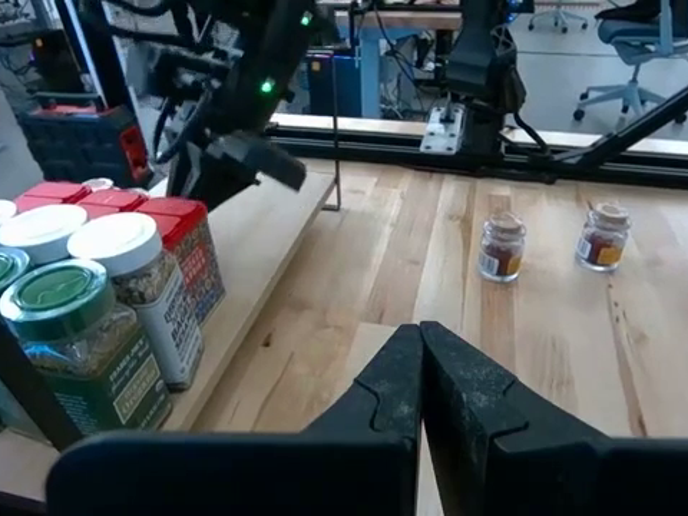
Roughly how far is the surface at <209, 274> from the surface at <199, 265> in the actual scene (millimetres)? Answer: 16 millimetres
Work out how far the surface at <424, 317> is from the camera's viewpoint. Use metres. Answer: 0.41 metres
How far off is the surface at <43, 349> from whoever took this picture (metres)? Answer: 0.21 metres
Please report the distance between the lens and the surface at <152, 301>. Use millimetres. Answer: 256 millimetres
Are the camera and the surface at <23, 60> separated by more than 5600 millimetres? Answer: no
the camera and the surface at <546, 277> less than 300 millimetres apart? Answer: no
